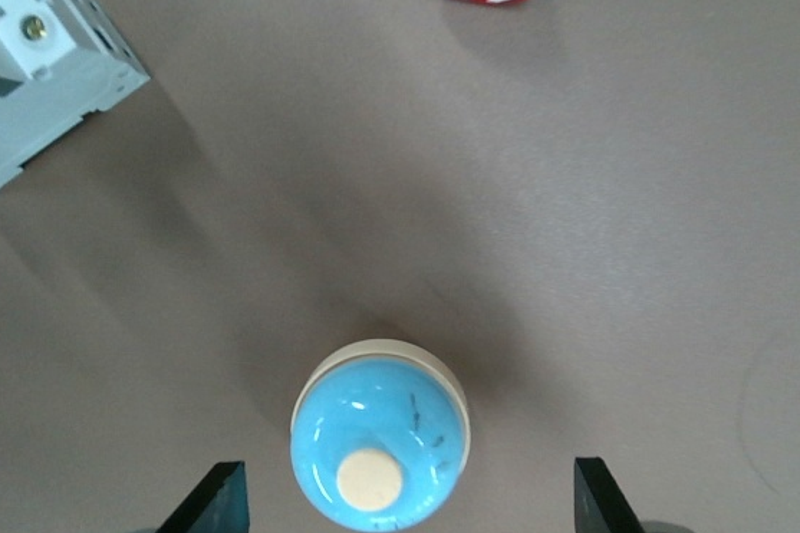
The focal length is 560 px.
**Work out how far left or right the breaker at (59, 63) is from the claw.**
Close to 3.7 inches to the left.

